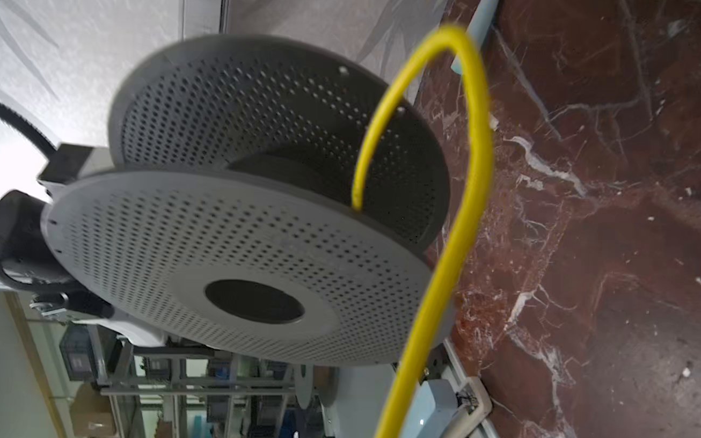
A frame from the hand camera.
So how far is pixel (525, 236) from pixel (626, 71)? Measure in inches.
~5.8 inches
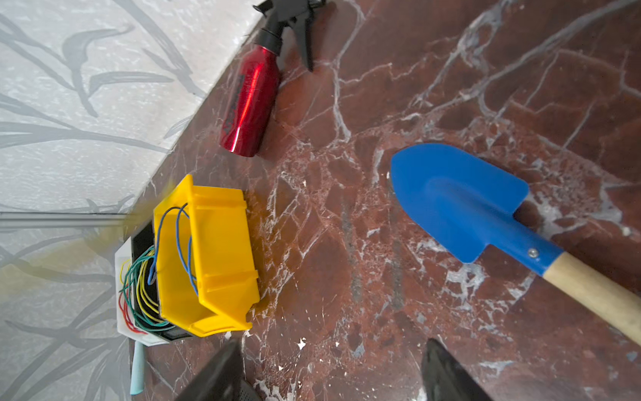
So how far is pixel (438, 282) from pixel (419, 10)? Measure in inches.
~8.1 inches
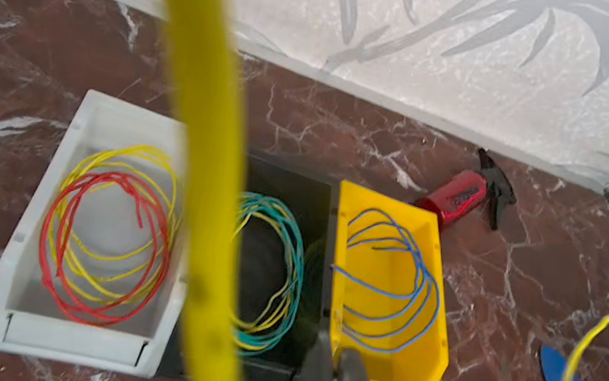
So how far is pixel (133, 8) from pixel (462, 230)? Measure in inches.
~19.4 inches
